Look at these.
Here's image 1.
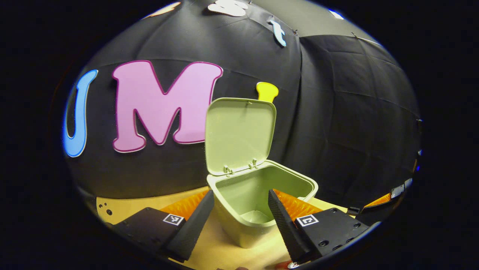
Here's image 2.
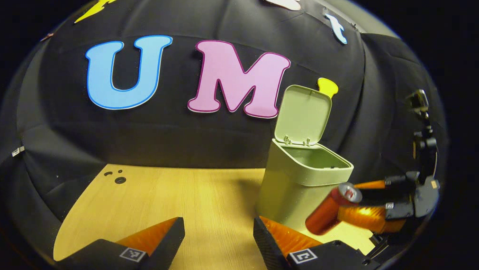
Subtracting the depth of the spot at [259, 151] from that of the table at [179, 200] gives -20.8 centimeters.
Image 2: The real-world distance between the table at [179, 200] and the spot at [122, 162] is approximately 33.8 centimeters.
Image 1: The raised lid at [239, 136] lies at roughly 27.7 centimeters from the camera.
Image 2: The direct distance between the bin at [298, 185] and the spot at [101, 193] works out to 64.5 centimeters.
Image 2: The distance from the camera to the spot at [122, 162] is 51.3 centimeters.
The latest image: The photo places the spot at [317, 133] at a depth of 48.7 centimeters.
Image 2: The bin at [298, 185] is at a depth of 30.1 centimeters.
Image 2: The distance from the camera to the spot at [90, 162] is 43.4 centimeters.
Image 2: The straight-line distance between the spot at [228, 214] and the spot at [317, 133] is 43.4 centimeters.
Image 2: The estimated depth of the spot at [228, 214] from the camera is 42.6 centimeters.
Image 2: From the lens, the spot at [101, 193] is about 34.3 centimeters away.
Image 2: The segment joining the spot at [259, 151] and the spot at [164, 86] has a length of 47.8 centimeters.
